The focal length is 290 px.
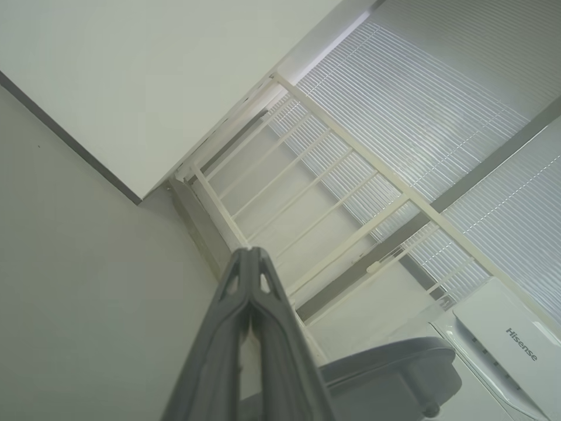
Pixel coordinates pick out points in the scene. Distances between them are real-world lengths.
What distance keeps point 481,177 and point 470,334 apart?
1060 millimetres

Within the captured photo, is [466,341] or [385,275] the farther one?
[385,275]

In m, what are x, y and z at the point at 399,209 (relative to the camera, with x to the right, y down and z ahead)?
(0.551, -0.001, 1.360)

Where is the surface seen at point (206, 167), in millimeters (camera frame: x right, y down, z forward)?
(-445, -259, 1715)

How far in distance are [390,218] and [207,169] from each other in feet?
3.430

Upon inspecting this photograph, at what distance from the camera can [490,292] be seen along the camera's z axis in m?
0.472

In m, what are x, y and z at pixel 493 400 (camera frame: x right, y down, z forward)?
(0.323, 0.287, 0.424)

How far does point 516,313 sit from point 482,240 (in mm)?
910

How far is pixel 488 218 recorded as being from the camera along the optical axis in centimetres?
124.6

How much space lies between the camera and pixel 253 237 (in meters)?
1.511

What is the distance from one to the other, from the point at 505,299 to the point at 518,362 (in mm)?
95

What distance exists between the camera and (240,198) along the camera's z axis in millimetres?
1604

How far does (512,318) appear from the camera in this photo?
0.453 m

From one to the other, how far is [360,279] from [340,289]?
104 mm

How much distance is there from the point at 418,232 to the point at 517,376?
0.935 metres

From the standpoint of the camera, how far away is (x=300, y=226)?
1.459 metres

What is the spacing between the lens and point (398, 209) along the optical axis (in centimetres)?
134.7

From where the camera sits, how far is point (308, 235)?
1431 millimetres

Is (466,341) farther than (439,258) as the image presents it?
No

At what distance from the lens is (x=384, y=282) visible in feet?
4.279
